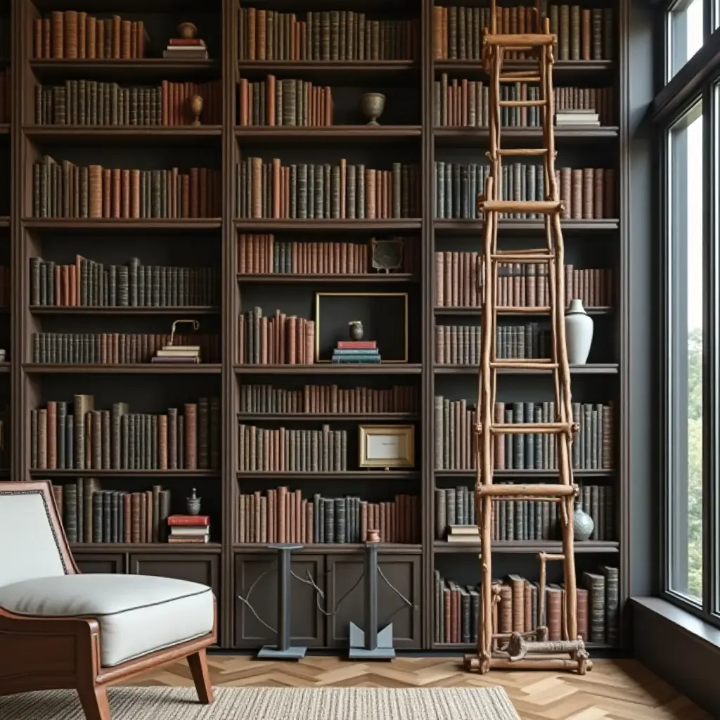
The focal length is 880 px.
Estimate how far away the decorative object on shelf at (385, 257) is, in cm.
439.5
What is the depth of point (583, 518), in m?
4.195
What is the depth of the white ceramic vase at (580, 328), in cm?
419.1
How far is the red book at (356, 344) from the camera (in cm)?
431.6
